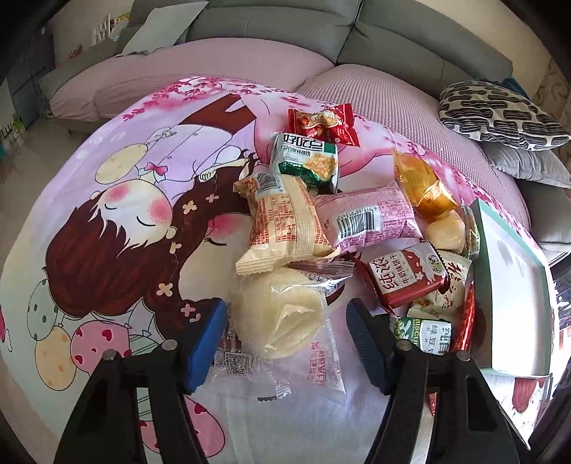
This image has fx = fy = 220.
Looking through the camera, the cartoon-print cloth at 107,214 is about 0.15 meters away.
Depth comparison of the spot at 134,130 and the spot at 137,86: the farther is the spot at 137,86.
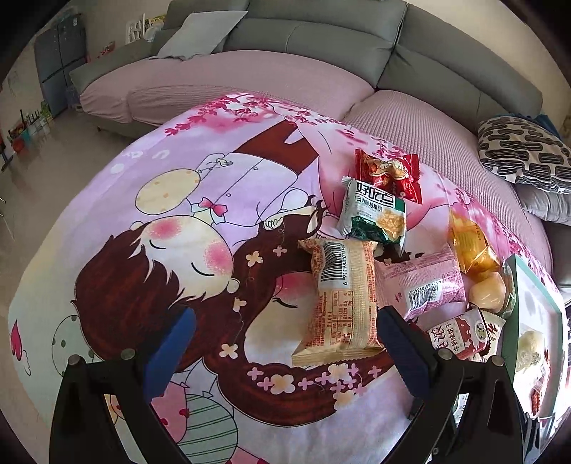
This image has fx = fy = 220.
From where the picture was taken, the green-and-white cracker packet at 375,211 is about 0.19 meters away.
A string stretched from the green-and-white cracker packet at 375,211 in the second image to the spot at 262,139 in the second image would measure 0.16 meters.
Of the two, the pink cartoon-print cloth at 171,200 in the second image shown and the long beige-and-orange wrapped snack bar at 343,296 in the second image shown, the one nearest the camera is the long beige-and-orange wrapped snack bar.
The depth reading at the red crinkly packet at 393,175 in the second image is 0.20 meters.
